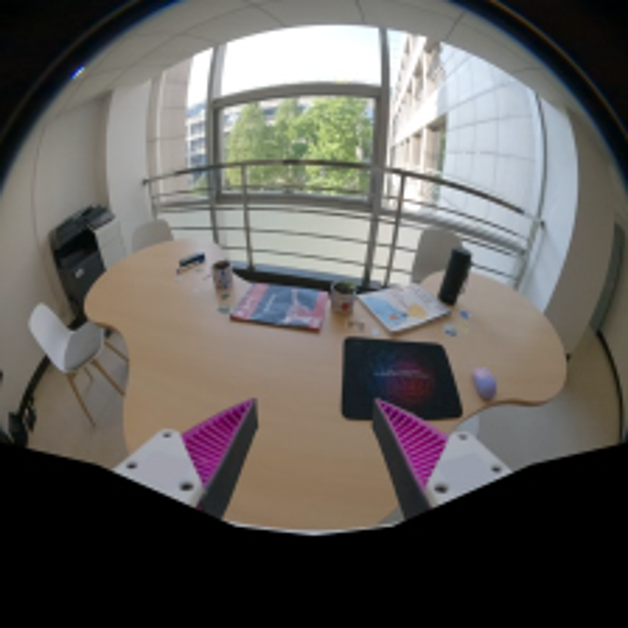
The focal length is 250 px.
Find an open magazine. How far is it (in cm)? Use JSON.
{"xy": [276, 306], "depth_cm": 77.6}
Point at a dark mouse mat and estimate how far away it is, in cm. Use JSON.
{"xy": [399, 374], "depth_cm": 57.3}
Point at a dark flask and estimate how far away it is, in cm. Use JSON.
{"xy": [455, 273], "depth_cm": 75.5}
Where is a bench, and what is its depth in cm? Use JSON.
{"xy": [197, 351], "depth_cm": 61.1}
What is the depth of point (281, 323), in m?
0.71
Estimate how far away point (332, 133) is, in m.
1.54
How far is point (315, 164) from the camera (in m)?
1.67
